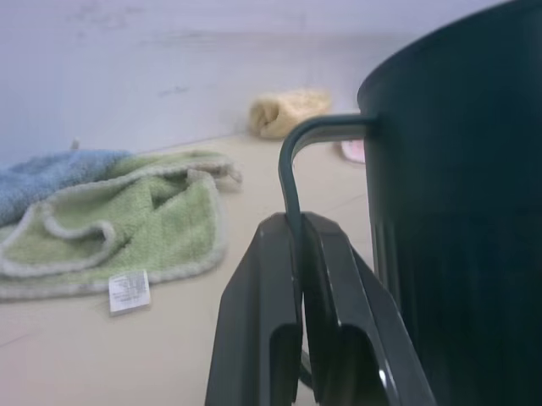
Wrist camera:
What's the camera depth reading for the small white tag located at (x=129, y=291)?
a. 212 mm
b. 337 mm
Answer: a
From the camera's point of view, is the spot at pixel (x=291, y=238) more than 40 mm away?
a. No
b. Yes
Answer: b
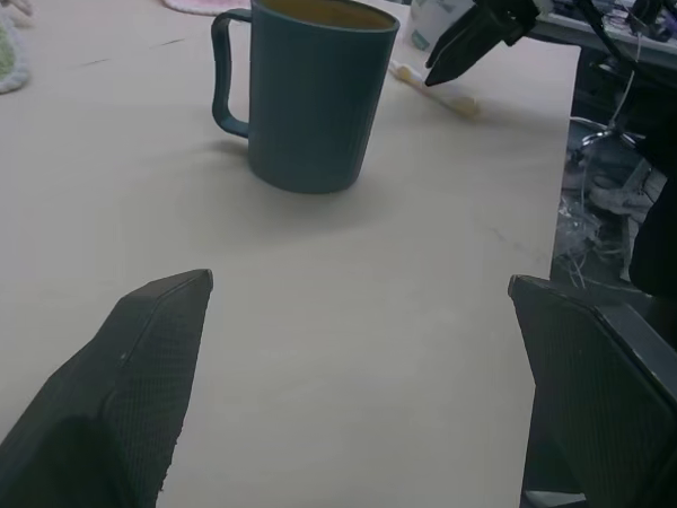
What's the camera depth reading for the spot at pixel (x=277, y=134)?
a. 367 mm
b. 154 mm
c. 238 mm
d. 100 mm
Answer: c
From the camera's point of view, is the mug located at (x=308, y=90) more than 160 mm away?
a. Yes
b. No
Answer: a
